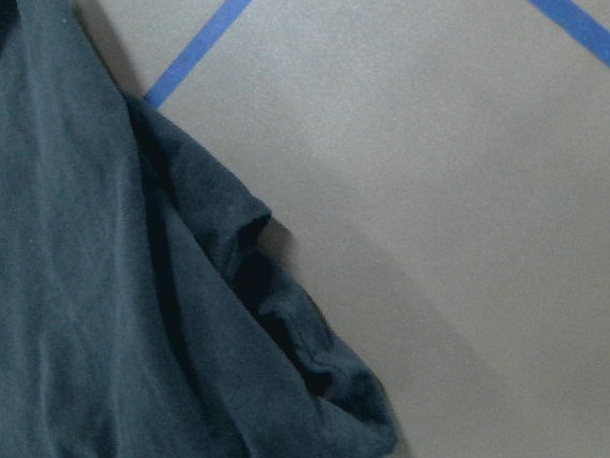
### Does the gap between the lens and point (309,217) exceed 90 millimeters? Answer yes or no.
Yes.

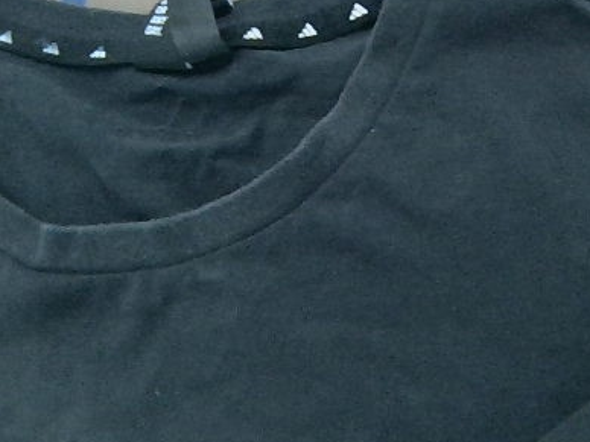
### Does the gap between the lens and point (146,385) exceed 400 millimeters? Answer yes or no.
No.

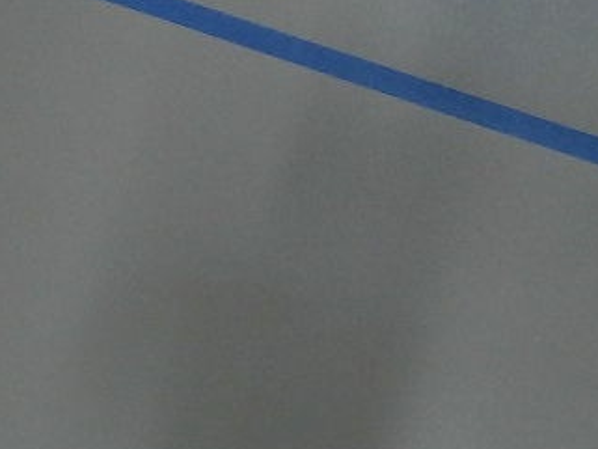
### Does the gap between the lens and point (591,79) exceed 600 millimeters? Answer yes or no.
No.

